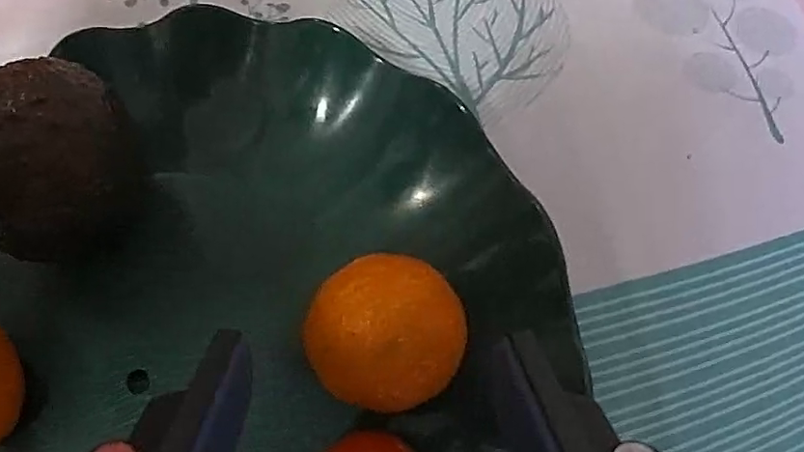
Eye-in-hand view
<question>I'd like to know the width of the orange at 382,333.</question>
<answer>4 cm.</answer>
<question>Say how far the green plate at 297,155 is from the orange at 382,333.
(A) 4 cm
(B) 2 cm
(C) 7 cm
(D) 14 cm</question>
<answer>C</answer>
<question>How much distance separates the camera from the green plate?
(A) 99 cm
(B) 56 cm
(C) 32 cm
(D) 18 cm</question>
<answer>D</answer>
